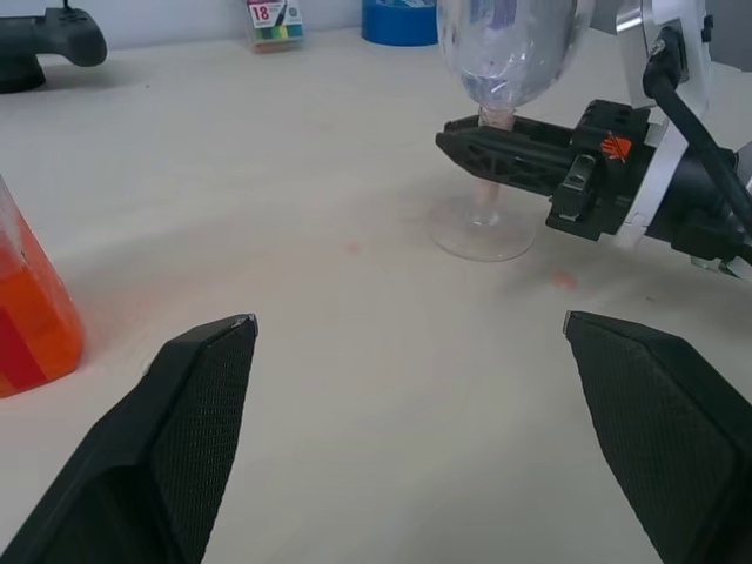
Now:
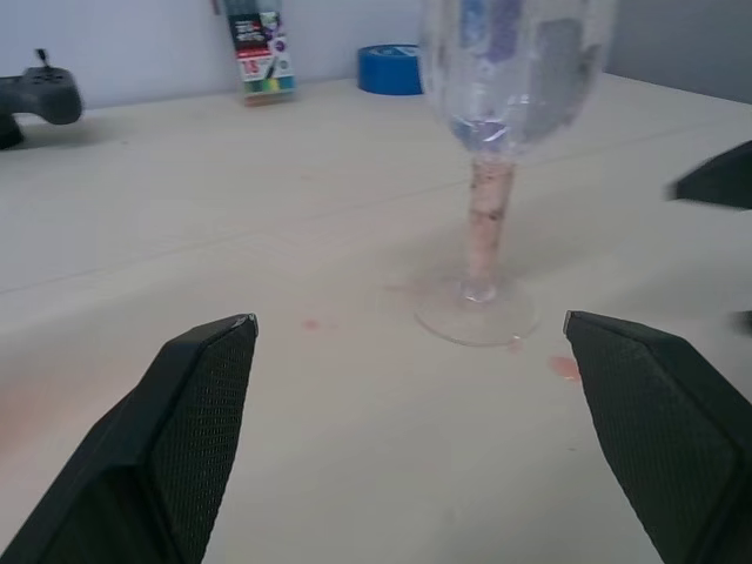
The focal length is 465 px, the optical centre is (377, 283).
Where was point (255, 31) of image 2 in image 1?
out of view
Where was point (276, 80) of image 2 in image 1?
[285, 27]
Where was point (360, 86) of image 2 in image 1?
[363, 35]
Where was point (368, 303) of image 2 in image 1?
[391, 226]
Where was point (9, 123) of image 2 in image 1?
[33, 64]
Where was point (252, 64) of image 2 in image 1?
[262, 10]
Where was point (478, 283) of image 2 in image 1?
[485, 211]
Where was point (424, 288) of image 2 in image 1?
[438, 215]
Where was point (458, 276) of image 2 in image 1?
[467, 206]
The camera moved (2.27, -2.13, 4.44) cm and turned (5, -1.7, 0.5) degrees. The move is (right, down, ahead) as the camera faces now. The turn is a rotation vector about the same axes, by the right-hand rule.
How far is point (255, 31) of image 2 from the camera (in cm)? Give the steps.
In image 1: out of view, so can't triangulate
Depth ≈ 53.8 cm
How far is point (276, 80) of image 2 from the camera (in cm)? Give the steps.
In image 1: (285, 27)
Lens distortion: small
Corrected for the turn = (285, 27) rotated by (-5, 1.7, -0.5) degrees = (301, 79)
Shift in x = 301 - 276 = 25 px
Pixels from centre = 301 - 377 = -76 px
Depth = (focal length * move right - pixels from centre * move ahead) / shift = (465 * 2.27 - (-76) * 4.44) / 25 = (1055.55 - (-337.44)) / 25 = 1392.99 / 25 = 55.7 cm
